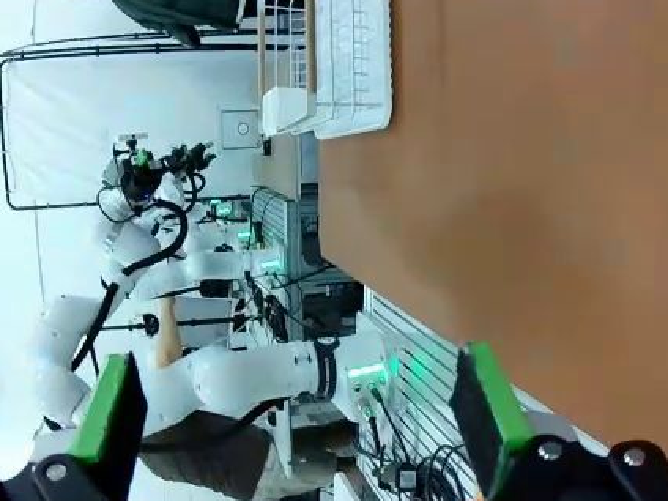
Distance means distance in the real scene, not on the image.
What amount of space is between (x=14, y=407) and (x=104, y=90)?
3.558m

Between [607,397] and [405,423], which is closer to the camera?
[607,397]

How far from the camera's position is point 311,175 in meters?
2.470

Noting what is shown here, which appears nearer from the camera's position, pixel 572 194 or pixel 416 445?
pixel 572 194

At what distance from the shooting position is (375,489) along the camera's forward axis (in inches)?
49.98

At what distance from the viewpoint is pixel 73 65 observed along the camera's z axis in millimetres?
3160

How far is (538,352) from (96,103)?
3364mm

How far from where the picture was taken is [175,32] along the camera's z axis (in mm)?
2711

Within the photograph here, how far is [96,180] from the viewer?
11.058 ft

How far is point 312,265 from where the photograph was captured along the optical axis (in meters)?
2.313

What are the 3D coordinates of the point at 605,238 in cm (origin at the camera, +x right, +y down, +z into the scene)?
(23.0, -0.8, 44.6)

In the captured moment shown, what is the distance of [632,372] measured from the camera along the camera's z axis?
16.43 inches

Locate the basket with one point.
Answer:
(341, 35)

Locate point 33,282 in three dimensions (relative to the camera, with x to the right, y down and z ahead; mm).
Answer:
(-2867, 335, 4946)

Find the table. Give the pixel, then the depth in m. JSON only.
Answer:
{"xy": [586, 120], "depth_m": 0.456}

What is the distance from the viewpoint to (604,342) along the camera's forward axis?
45.3 cm

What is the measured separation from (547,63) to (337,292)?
2.008 metres

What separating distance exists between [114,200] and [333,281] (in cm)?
128.3

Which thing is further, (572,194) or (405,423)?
(405,423)
